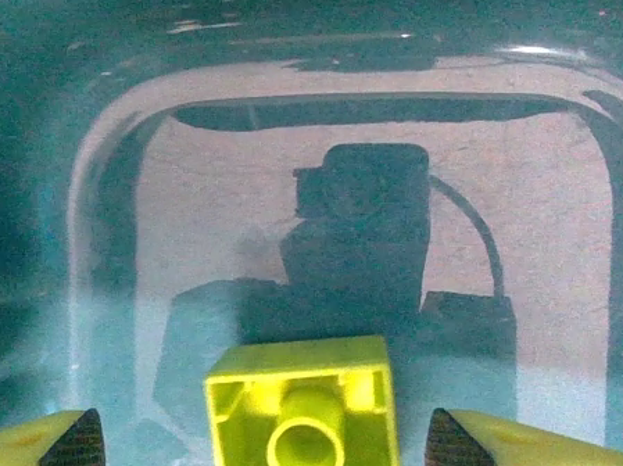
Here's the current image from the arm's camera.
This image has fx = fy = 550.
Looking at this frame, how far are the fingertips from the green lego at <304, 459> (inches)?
About 0.6 in straight-line.
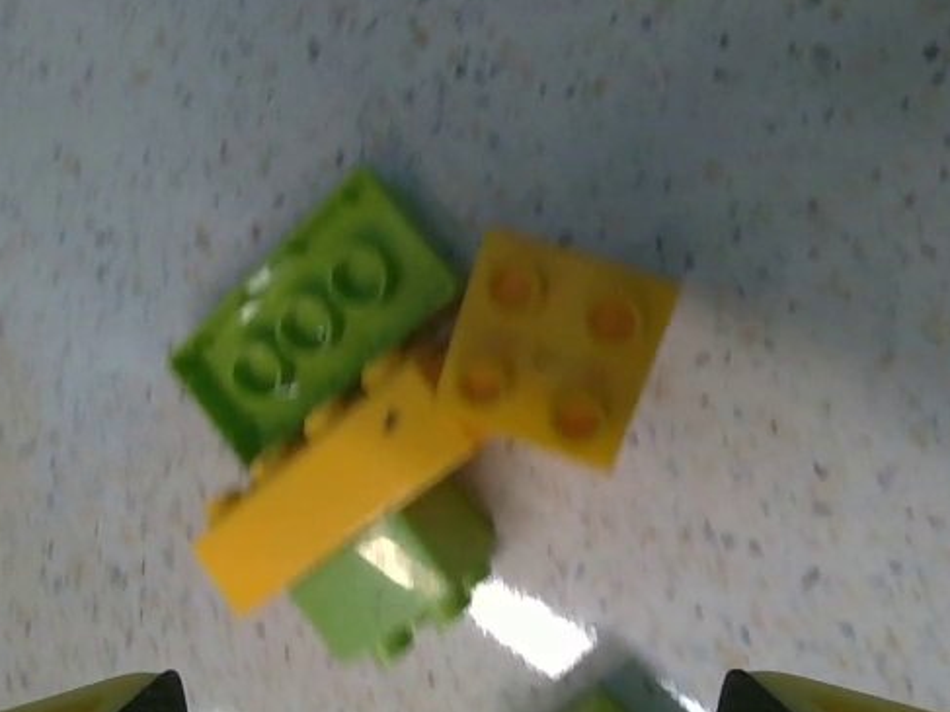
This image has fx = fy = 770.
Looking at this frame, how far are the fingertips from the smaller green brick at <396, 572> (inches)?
About 2.1 in straight-line.
